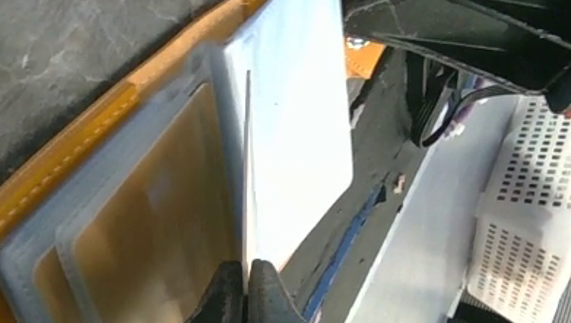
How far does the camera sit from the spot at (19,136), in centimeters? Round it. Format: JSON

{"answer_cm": 11}

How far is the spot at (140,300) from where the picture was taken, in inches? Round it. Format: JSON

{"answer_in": 5}

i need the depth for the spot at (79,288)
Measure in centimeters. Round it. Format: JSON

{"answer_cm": 12}

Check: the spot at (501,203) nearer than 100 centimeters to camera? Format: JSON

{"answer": true}

